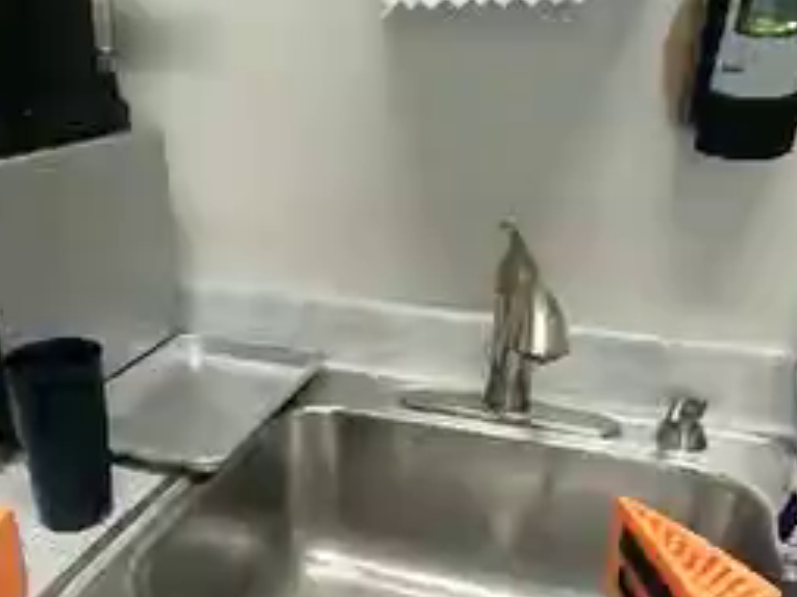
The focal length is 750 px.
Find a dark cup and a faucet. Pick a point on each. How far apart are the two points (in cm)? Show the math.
Dark cup: at (54, 376), depth ≈ 67.4 cm
Faucet: at (526, 323), depth ≈ 84.7 cm
Gap across the image ≈ 47.6 cm
Depth gap = 84.7 - 67.4 = 17.3 cm
Total distance = √(gap across the image² + depth gap²) = √(47.6² + 17.3²) = 50.6 cm
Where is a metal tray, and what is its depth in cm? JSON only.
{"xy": [195, 398], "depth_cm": 96.8}
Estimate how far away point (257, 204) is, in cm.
106.5
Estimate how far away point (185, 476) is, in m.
0.808
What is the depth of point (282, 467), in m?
0.940
